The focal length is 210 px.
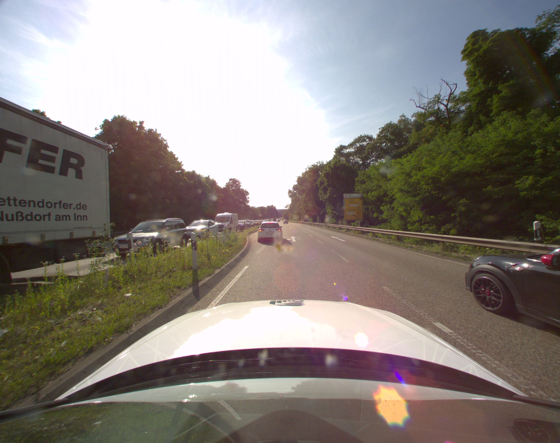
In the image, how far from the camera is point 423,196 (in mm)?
13544

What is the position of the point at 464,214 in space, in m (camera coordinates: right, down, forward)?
(9.98, -0.30, 11.57)

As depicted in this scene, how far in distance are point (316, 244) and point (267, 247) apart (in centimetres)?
311

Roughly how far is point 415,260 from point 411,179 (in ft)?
29.3

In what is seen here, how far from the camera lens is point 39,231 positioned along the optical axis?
4.82 m

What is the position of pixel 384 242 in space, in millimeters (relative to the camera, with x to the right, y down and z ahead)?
(6464, 1425, 13534)

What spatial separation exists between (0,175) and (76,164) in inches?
67.4

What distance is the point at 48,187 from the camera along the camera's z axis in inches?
196

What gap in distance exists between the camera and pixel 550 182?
9.96 metres

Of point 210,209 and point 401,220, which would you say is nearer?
point 401,220

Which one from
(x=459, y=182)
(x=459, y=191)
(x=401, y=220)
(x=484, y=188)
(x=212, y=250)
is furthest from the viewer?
(x=401, y=220)

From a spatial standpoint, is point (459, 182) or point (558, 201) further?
point (459, 182)

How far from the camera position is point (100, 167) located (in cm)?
648

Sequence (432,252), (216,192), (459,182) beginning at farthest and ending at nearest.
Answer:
(216,192), (459,182), (432,252)

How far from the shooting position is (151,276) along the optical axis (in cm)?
497

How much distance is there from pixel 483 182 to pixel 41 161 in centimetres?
1859

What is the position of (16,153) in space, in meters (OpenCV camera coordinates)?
(-5.62, -1.38, 4.40)

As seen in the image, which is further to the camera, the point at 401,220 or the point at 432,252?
the point at 401,220

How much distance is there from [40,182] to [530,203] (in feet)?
58.8

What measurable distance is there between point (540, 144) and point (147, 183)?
33.7 m

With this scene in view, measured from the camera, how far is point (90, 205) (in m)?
6.09

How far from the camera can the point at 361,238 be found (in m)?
16.0

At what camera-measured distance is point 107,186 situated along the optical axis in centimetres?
675
